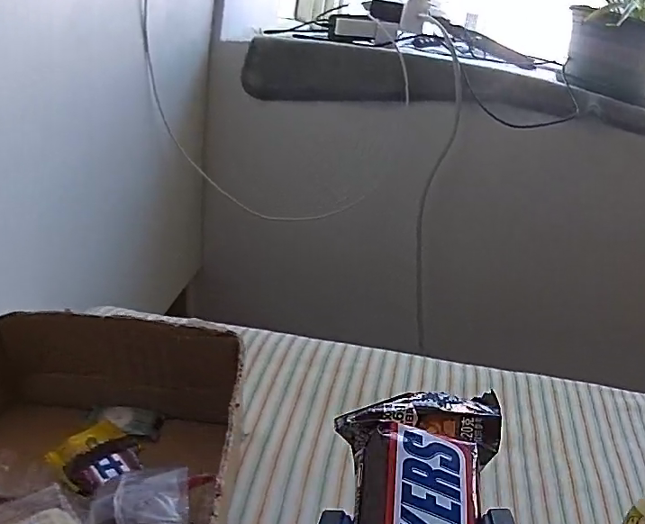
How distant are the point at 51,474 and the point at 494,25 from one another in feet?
4.480

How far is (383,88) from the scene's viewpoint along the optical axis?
2.111 feet

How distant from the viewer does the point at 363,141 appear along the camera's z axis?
670mm

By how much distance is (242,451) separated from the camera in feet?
0.947

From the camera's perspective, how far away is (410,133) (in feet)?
2.150

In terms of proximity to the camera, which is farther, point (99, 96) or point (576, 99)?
point (576, 99)

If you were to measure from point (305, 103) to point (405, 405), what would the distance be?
58.7cm

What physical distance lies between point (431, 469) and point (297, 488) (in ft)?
0.580

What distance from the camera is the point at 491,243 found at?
2.236 feet

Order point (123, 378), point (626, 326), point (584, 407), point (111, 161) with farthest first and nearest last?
point (626, 326)
point (111, 161)
point (584, 407)
point (123, 378)

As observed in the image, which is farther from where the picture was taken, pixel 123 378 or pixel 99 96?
pixel 99 96

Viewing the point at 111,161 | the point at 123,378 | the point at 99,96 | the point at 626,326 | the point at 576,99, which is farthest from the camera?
the point at 626,326

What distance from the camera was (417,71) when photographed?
628 millimetres

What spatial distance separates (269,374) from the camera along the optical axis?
1.153 feet

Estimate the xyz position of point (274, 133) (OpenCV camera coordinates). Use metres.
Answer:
(-0.063, -0.163, 0.688)

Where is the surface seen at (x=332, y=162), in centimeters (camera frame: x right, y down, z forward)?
(1.0, -12.5, 68.7)

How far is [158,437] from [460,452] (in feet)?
0.714

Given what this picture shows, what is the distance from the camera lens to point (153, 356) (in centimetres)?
29.2

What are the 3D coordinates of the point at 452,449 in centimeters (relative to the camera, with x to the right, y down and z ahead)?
(2.8, 4.1, 11.3)

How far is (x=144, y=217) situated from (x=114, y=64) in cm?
17.7

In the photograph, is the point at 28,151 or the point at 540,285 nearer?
the point at 28,151

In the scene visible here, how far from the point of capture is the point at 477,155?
0.646 m

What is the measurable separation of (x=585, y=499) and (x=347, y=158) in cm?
50.5
